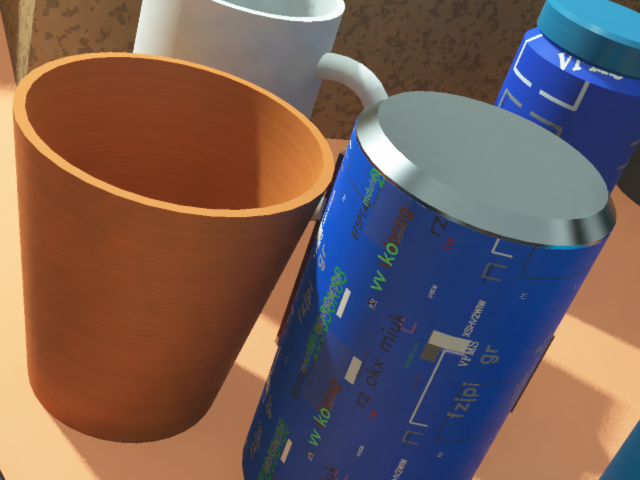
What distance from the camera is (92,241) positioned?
21.1 centimetres

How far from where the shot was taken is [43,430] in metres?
0.256

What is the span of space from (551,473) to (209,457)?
4.79 inches

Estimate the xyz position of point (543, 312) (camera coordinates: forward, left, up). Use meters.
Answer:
(0.199, -0.051, -0.017)

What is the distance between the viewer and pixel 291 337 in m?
0.231

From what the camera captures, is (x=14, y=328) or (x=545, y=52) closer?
(x=14, y=328)

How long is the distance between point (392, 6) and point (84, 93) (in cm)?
22.1

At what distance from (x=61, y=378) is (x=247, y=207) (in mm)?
77

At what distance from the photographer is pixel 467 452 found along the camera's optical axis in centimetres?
22.4

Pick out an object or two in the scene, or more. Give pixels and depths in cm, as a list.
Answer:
- cup [145,266]: 21.3 cm

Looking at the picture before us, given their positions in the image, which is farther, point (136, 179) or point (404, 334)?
point (136, 179)

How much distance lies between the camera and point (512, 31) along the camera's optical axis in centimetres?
47.3

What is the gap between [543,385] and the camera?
345 millimetres

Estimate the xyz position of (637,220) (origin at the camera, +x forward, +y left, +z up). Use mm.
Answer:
(501, -182, 11)

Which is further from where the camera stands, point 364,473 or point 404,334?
point 364,473

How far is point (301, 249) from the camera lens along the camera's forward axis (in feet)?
1.231

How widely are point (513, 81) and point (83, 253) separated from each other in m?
0.227

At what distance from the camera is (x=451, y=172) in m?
0.191
